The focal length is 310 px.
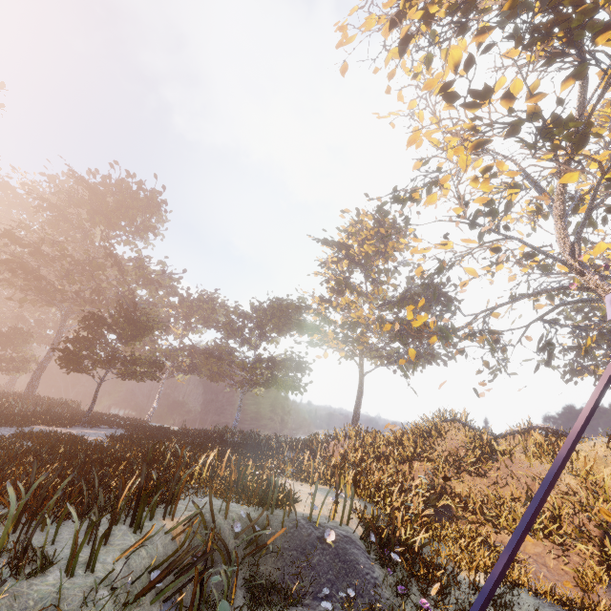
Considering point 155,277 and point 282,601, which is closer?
point 282,601

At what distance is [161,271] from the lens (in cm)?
3953

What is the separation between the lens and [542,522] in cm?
1142

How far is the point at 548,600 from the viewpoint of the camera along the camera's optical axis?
718cm

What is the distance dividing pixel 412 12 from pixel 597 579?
823 inches

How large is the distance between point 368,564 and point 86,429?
65.6 ft

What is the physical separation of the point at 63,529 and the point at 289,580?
15.8 feet

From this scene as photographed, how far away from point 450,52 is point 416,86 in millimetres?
5023

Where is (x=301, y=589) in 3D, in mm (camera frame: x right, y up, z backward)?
(-93, -6152, -6617)

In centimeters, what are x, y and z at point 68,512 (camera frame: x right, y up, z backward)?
(-476, -414, -612)

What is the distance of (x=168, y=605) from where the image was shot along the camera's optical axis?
17.9ft

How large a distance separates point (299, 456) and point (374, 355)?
32.5m

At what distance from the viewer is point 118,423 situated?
2444 cm

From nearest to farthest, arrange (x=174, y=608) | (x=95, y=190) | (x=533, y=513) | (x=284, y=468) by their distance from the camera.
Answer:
(x=533, y=513) < (x=174, y=608) < (x=284, y=468) < (x=95, y=190)

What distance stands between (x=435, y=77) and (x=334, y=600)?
857 inches

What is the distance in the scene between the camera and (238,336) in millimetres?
40344

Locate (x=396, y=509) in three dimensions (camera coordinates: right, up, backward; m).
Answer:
(3.39, -7.58, -11.36)

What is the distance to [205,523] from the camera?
6930 mm

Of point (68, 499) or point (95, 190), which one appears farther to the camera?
point (95, 190)

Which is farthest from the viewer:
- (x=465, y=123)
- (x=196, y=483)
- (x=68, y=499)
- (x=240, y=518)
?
(x=465, y=123)

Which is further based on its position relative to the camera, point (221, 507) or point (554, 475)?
point (221, 507)

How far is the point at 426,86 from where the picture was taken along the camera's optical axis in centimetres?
1548

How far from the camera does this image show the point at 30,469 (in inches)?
301
